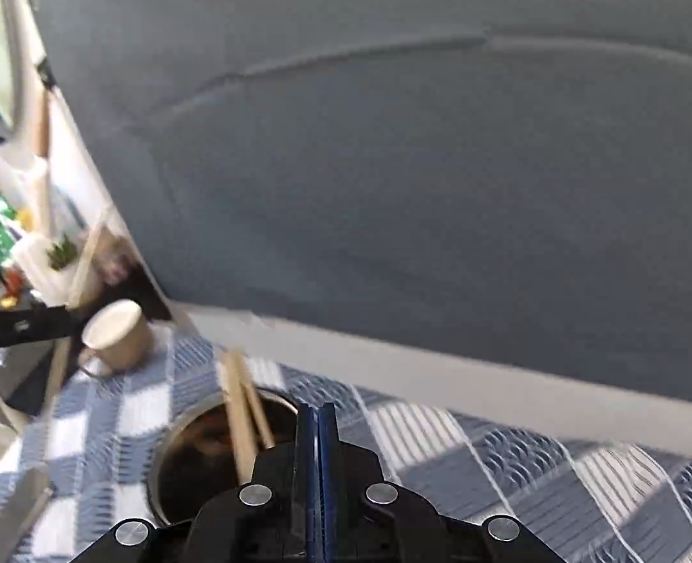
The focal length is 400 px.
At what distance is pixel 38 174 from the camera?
1.529 ft

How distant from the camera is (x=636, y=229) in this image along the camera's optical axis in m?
0.231

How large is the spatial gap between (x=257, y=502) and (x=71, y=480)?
1.557 ft

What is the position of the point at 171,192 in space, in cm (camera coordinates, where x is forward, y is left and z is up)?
(46.7, 22.1, 11.9)

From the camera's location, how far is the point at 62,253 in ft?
1.813

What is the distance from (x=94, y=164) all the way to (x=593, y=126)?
2.118 ft

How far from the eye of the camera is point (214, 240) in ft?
1.597

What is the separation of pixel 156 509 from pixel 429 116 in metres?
0.305

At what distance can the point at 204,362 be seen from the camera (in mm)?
496

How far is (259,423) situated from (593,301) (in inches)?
10.87

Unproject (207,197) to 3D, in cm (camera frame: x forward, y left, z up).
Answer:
(43.8, 16.0, 10.1)

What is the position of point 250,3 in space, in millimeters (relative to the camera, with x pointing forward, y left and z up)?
(260, 70, 231)

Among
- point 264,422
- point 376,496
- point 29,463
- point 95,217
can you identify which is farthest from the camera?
point 95,217

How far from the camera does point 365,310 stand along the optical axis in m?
0.432

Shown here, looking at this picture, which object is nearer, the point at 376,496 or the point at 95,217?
the point at 376,496

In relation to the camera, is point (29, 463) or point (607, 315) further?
point (29, 463)

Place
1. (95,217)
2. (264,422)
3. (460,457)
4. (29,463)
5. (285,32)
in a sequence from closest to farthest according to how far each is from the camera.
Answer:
(264,422) < (285,32) < (460,457) < (29,463) < (95,217)

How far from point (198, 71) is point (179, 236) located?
258mm

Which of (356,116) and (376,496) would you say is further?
(356,116)

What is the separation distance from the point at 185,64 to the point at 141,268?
0.424 meters

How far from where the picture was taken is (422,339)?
0.417 metres

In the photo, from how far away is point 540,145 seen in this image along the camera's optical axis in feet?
0.782

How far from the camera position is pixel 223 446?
228mm
